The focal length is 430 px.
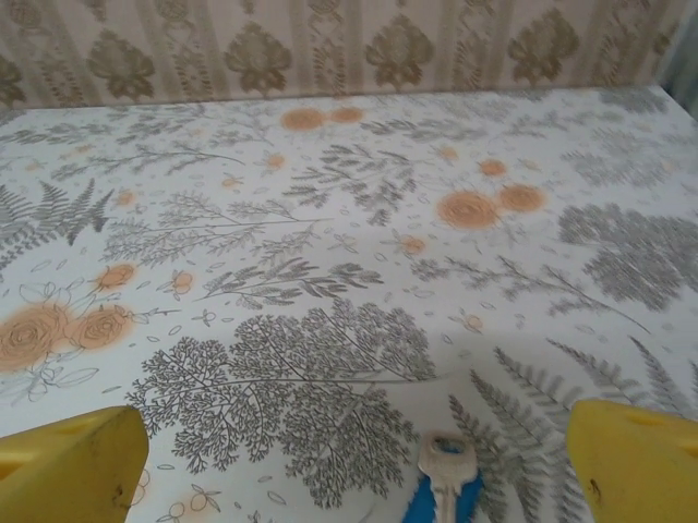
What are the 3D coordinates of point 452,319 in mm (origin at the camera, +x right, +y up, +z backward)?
(55, -33, -237)

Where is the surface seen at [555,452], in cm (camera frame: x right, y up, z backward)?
(9.0, -8.5, -18.7)

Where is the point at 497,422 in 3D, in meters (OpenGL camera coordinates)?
(0.068, -0.075, -0.197)

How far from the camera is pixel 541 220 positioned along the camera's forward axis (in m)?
0.288

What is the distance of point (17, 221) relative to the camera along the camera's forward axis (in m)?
0.310

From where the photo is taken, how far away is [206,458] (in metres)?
0.192

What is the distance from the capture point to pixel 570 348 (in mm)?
222

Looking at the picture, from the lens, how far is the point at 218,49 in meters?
0.422

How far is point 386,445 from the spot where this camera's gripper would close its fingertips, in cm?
11.1

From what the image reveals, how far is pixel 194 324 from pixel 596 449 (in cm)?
21.0

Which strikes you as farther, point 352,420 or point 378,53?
point 378,53

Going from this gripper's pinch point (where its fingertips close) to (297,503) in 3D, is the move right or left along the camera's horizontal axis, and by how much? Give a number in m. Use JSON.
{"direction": "left", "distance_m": 0.024}

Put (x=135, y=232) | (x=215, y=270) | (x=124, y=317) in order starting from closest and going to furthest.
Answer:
(x=124, y=317) → (x=215, y=270) → (x=135, y=232)

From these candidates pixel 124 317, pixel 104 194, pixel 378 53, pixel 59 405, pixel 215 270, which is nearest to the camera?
pixel 59 405

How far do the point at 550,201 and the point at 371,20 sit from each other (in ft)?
0.803

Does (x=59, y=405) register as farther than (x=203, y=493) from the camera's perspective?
Yes

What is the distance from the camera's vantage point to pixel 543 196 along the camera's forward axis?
304 mm

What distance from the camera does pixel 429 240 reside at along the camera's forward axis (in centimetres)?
27.9

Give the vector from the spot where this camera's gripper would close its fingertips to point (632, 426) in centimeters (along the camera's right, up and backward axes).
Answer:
(4.9, 0.6, 1.8)

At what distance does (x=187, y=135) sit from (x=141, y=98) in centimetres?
12.8

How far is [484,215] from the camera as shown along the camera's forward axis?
29.4cm

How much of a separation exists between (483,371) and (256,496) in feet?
0.398

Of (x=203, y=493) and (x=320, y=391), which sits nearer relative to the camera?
(x=203, y=493)

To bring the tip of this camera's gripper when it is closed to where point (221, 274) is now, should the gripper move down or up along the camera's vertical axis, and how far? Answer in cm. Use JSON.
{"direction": "up", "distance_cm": 2.8}

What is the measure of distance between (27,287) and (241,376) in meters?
0.161

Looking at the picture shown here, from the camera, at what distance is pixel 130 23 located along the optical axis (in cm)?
40.4

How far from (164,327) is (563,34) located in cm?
43.9
